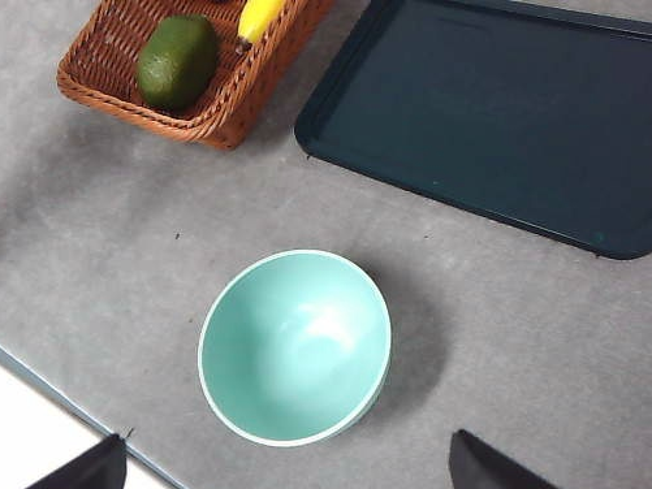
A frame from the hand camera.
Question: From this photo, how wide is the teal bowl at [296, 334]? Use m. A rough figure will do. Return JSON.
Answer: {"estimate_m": 0.12}

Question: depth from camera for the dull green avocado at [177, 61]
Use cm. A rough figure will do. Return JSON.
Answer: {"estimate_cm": 47}

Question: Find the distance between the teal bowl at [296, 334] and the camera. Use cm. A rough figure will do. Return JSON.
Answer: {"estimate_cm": 40}

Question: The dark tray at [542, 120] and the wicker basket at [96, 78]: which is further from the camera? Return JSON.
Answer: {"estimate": "wicker basket"}

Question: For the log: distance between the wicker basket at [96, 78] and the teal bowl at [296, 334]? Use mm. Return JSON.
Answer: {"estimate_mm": 313}

